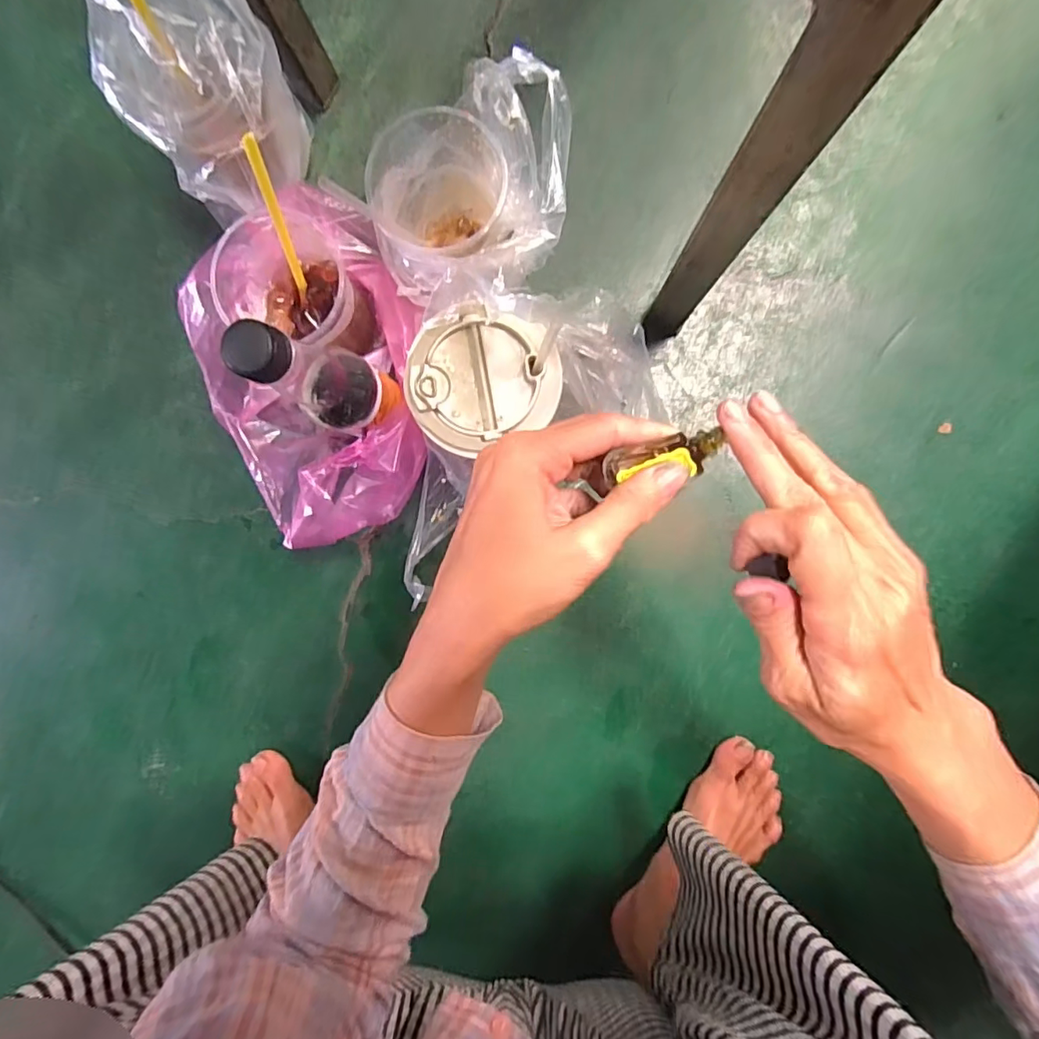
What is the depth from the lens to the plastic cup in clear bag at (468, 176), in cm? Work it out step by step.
Edges: (515, 46), (515, 287)
Actual size across the view ≈ 17.4 cm
Apparent size = 287 − 46 = 241 px
Focal length ≈ 540 px
Depth = focal length × actual size / apparent size = 540 × 17.4 / 241 = 39.0 cm
